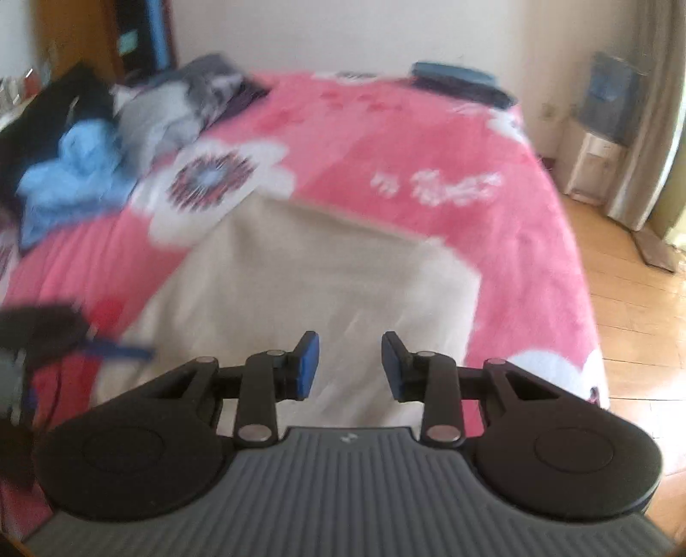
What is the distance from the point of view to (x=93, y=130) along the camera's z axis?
0.405 meters

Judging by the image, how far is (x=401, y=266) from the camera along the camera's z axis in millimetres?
259

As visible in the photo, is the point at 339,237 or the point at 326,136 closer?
the point at 339,237

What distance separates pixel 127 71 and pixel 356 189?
10.175 ft

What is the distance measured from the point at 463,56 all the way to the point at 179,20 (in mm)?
1866

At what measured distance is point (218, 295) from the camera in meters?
0.240

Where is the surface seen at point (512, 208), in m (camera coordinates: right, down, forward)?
(0.214, -0.076, 0.359)

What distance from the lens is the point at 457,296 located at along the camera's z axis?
0.801 ft

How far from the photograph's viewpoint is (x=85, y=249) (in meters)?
0.322

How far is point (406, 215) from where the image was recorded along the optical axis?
352 millimetres

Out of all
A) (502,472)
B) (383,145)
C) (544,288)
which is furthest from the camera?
(383,145)

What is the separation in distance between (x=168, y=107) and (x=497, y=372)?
571 mm

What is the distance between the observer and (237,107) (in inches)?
22.03

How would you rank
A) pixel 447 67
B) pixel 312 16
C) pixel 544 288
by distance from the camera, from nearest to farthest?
pixel 544 288, pixel 447 67, pixel 312 16

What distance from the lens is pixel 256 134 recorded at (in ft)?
1.704

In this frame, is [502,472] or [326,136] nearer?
[502,472]

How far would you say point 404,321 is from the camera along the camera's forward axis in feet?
0.755

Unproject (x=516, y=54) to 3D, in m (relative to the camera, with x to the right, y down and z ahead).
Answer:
(0.846, -1.050, 1.117)

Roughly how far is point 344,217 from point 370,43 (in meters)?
1.562

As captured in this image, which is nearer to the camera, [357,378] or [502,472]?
[502,472]

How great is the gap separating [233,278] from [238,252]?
0.028 meters

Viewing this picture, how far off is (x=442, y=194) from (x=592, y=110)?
1.261 meters

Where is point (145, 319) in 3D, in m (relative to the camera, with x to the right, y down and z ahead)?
(-0.161, 0.043, 0.214)
